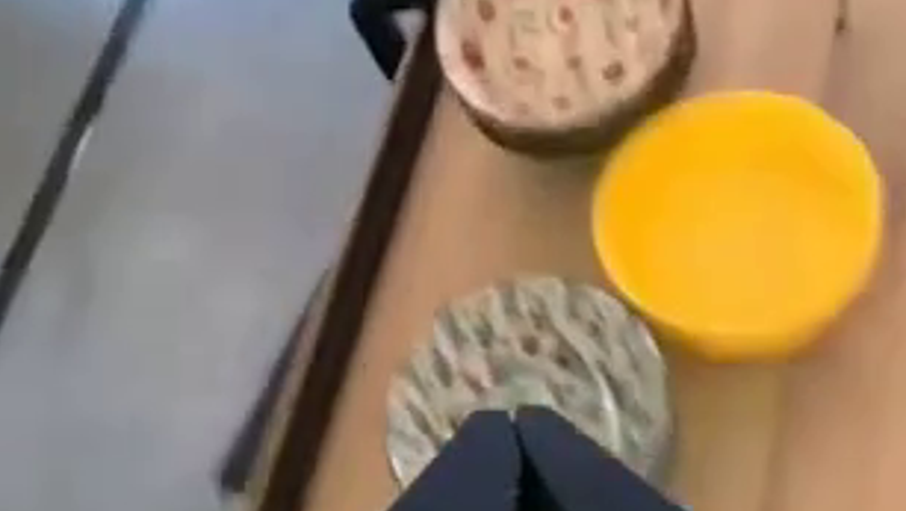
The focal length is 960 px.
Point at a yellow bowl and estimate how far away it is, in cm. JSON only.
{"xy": [742, 181], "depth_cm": 42.5}
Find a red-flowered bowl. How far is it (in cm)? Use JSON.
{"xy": [565, 13], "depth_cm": 49.0}
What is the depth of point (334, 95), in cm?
185.5
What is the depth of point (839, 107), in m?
0.529
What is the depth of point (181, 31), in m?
2.097
